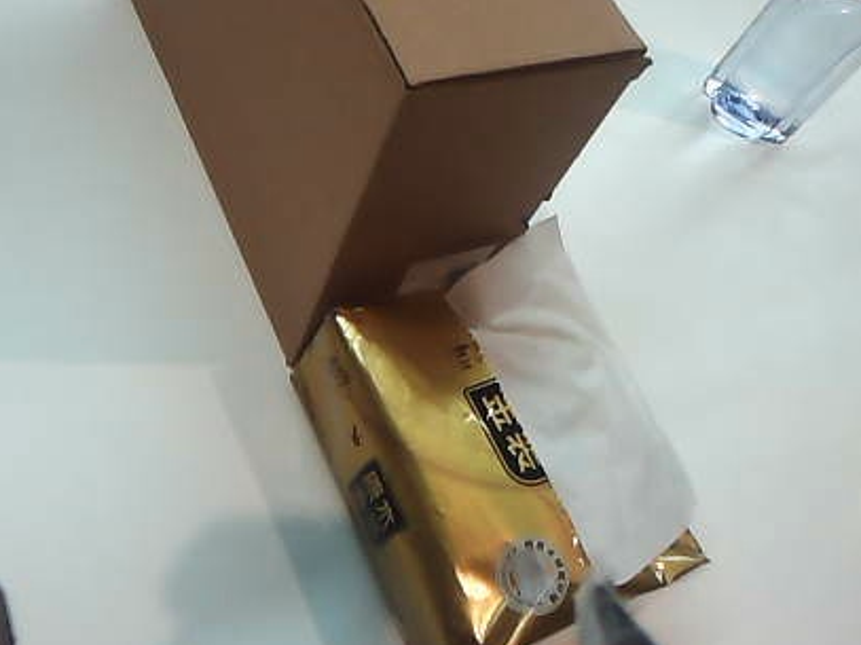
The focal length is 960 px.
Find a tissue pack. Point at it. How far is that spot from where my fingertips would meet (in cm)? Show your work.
Where the fingertips would meet: pixel (292, 622), depth ≈ 9.5 cm
Tissue pack: pixel (468, 536), depth ≈ 32.1 cm
Forward = object depth - fingertip depth = 32.1 - 9.5 = 22.6 cm
Right of the fingertips ≈ 3.7 cm
Down from the fingertips ≈ 6.2 cm
Straight-line distance = √(forward² + right² + down²) = √(22.6² + 3.7² + 6.2²) = 23.7 cm
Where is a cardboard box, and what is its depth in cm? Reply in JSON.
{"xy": [394, 53], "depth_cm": 27.1}
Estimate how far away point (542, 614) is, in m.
0.310
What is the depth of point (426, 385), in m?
0.343
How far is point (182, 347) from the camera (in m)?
0.391
